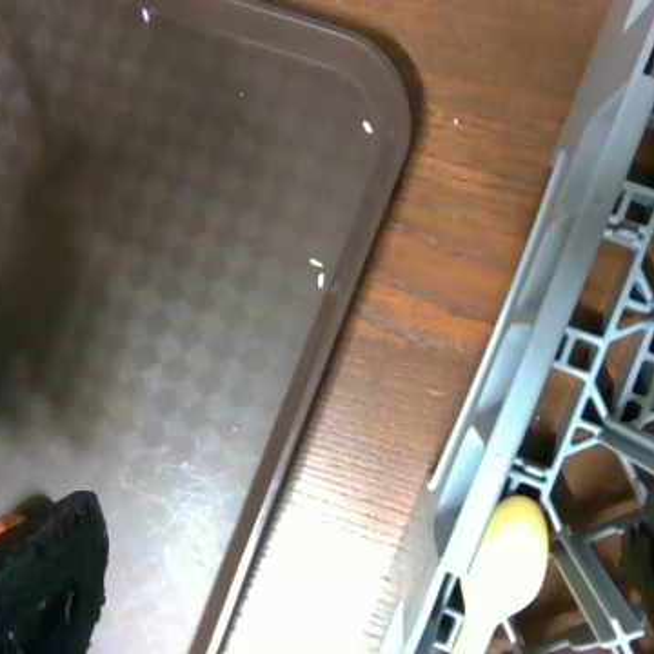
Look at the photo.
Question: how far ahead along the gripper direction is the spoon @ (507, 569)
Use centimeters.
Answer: 10.5 centimeters.

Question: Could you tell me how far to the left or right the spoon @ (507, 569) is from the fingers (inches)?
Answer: 2.3 inches to the right.

